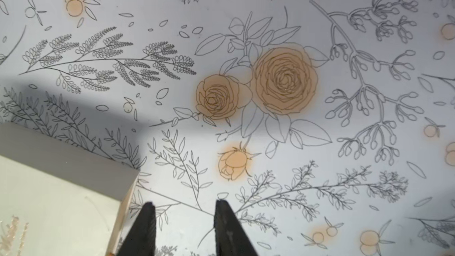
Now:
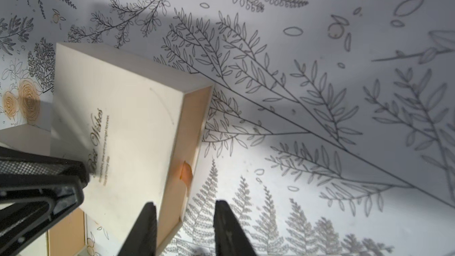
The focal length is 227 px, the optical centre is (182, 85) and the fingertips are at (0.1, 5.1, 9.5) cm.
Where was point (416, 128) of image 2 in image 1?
[176, 165]
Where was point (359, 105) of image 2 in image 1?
[147, 155]
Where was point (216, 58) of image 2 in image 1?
[46, 130]
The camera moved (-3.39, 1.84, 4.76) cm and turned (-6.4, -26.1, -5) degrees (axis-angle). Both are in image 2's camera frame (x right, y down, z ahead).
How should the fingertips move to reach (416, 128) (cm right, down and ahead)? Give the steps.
Same point in image 1: (176, 165)
Lens distortion: small
Without the rotation = (176, 165) rotated by (6.4, 26.1, 5) degrees = (277, 147)
Parallax in x = 277 - 416 = -139 px
Pixels from centre = 277 - 182 = 95 px
Depth = (focal length · move right - pixels from centre · move ahead) / parallax = (227 · (-3.39) - 95 · 4.76) / (-139) = (-769.53 - 452.2) / (-139) = -1221.73 / (-139) = 8.8 cm
Right of the camera = (x - centre x) · depth / focal length = (416 - 182) · 8.8 / 227 = 9.1 cm
Down from the camera = (y - centre y) · depth / focal length = (128 - 85) · 8.8 / 227 = 1.7 cm
From the fingertips = (right, down, depth) - fingertips = (9.1, 1.7, 8.8) - (0.1, 5.1, 9.5) = (9.0, -3.4, -0.7) cm
Is that point where the fingertips would close? no
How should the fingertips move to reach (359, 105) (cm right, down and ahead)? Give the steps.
Same point in image 1: (147, 155)
Lens distortion: small
Without the rotation = (147, 155) rotated by (6.4, 26.1, 5) degrees = (247, 131)
Parallax in x = 247 - 359 = -112 px
Pixels from centre = 247 - 182 = 65 px
Depth = (focal length · move right - pixels from centre · move ahead) / parallax = (227 · (-3.39) - 65 · 4.76) / (-112) = (-769.53 - 309.4) / (-112) = -1078.93 / (-112) = 9.6 cm
Right of the camera = (x - centre x) · depth / focal length = (359 - 182) · 9.6 / 227 = 7.5 cm
Down from the camera = (y - centre y) · depth / focal length = (105 - 85) · 9.6 / 227 = 0.8 cm
From the fingertips = (right, down, depth) - fingertips = (7.5, 0.8, 9.6) - (0.1, 5.1, 9.5) = (7.4, -4.3, 0.1) cm
Is that point where the fingertips would close? no
